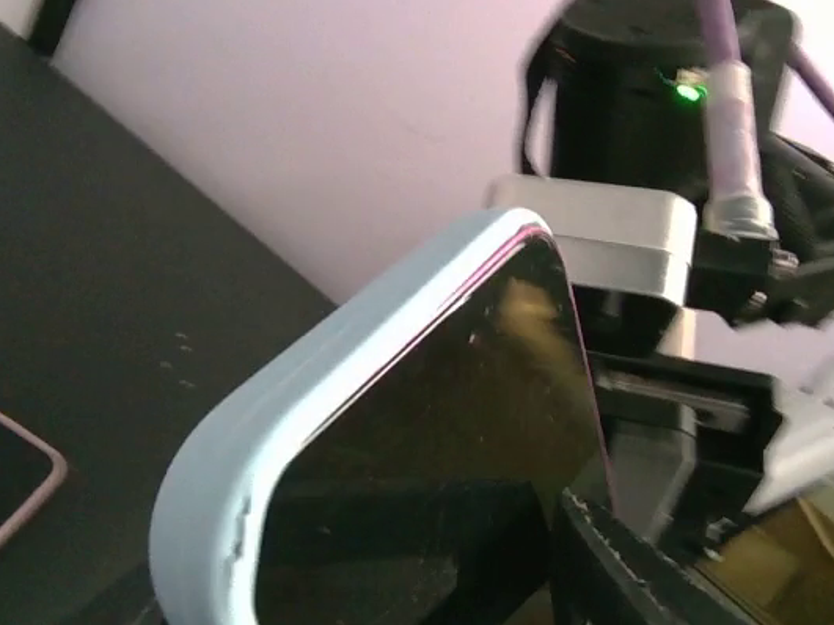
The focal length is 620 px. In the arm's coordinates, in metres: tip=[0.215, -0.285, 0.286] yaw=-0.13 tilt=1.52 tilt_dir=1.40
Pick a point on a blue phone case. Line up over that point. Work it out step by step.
Blue phone case: at (219, 484)
Going straight down, the gripper lands at: (404, 528)
Error right in the picture ≈ -0.033 m
Error up in the picture ≈ -0.025 m, after correcting for the viewing angle (in raw pixels, the point is above the landing spot)
Picture right, in the arm's axes = (cos(yaw), sin(yaw)) = (cos(-0.13), sin(-0.13)) = (0.992, -0.130)
Picture up, in the arm's axes = (-sin(yaw), cos(yaw)) = (0.130, 0.992)
Move = error right * picture right + error up * picture up = -0.033 * (0.992, -0.130) + (-0.025) * (0.130, 0.992) = (-0.036, -0.021) m
Target = tip + move = (0.215, -0.285) + (-0.036, -0.021) = (0.179, -0.306) m
Distance to move = sqrt((-0.036)^2 + (-0.021)^2) = 0.042 m
Lined up to begin with (within 0.02 m)? 0.042 >= 0.02, so no
